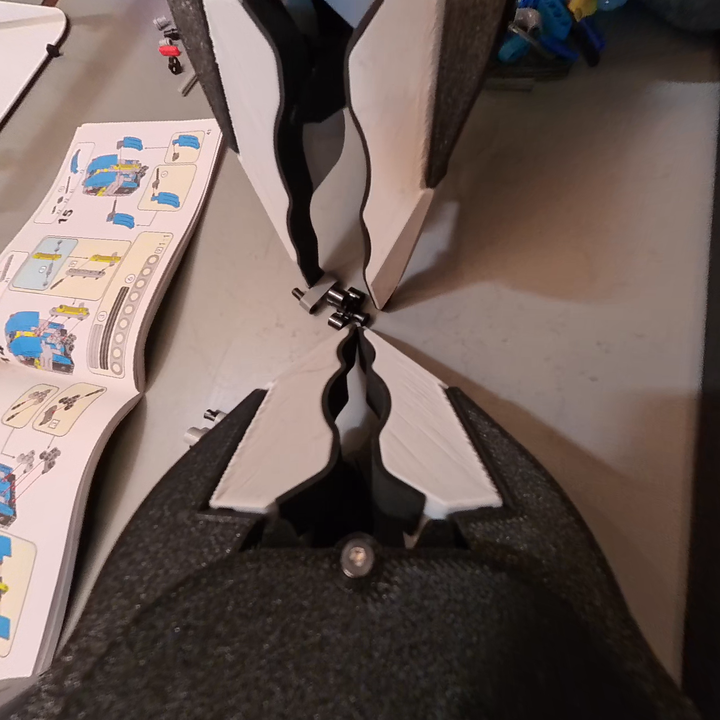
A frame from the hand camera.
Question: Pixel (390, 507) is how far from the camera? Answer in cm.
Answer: 7.5 centimeters.

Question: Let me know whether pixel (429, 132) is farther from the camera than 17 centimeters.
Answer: No.

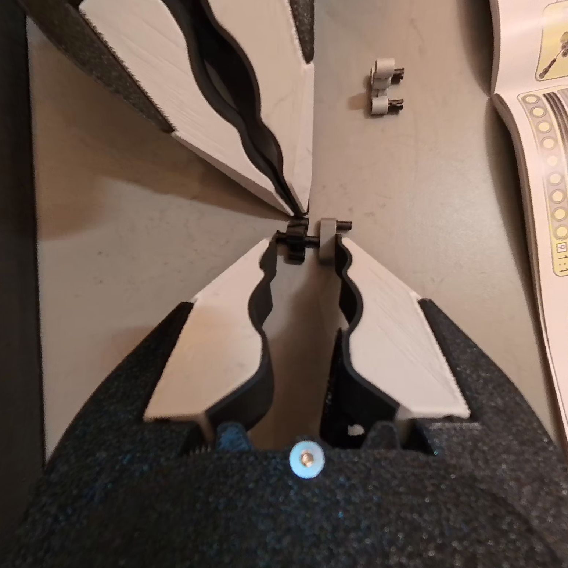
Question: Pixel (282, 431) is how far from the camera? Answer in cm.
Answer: 15.8 centimeters.

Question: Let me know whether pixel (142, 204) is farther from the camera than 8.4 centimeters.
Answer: Yes.

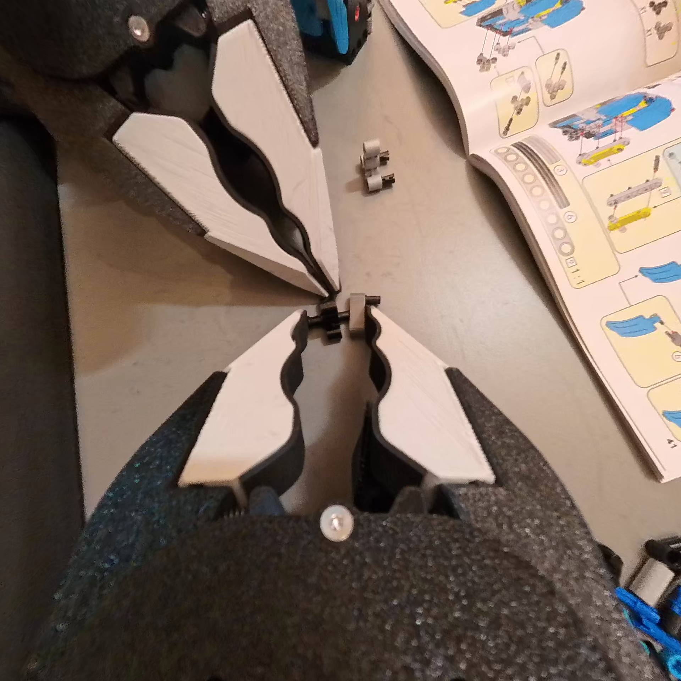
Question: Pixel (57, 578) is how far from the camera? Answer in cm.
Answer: 13.1 centimeters.

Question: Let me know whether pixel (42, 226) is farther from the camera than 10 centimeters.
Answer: Yes.

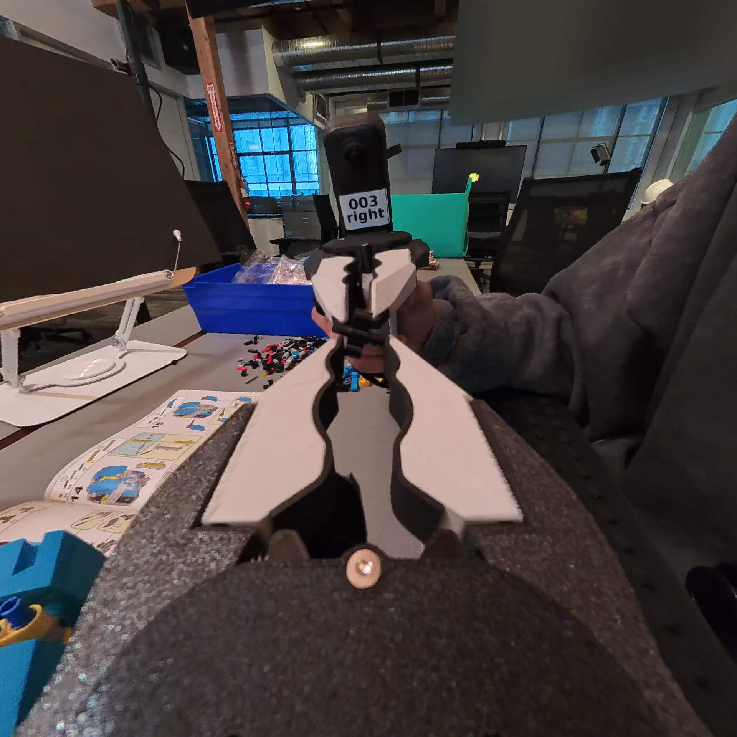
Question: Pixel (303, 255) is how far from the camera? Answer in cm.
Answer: 358.5 centimeters.

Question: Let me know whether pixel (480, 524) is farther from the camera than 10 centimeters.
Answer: No.

